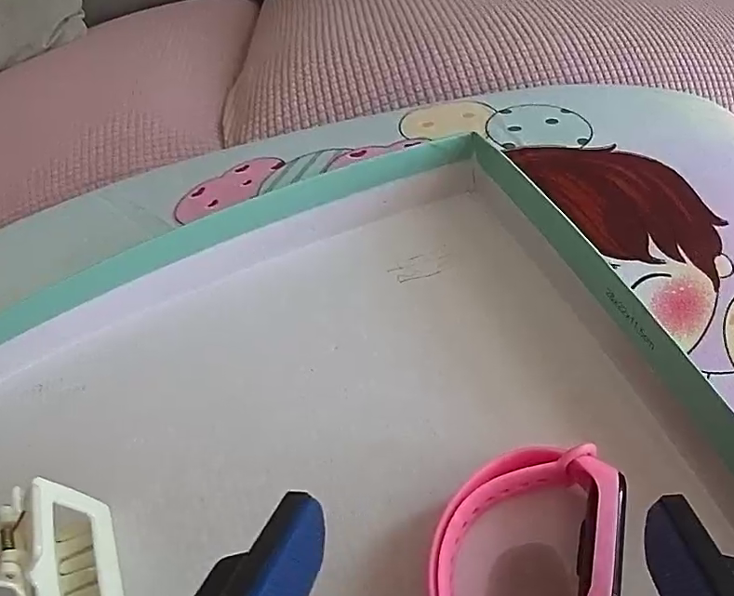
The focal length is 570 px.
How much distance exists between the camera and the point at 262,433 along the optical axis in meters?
0.187

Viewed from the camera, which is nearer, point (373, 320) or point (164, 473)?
point (164, 473)

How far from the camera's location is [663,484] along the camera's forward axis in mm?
147

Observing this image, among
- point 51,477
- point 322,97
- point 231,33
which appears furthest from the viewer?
point 231,33

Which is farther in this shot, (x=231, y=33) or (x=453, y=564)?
(x=231, y=33)

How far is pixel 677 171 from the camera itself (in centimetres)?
24.4

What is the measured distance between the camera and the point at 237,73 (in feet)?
1.792

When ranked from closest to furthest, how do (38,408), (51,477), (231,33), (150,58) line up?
(51,477) < (38,408) < (150,58) < (231,33)

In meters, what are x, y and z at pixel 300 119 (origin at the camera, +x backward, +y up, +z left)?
(-0.403, 0.130, 0.052)

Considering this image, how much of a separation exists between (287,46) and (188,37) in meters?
0.188

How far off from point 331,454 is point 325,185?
11.2cm

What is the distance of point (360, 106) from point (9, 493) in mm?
325

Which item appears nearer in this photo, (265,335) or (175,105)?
(265,335)

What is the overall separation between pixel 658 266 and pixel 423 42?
29.1 cm

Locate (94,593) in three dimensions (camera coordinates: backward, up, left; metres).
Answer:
(-0.147, -0.087, 0.090)

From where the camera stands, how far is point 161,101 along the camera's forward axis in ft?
1.488

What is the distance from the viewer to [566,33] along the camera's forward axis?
405mm

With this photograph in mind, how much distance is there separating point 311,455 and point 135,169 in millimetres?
302

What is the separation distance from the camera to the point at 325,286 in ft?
0.750

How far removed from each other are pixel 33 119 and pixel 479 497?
542mm

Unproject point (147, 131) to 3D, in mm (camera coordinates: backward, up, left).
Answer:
(-421, 133, 179)

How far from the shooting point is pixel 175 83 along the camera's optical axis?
48.0 cm

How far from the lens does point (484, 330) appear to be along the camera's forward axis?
7.89 inches
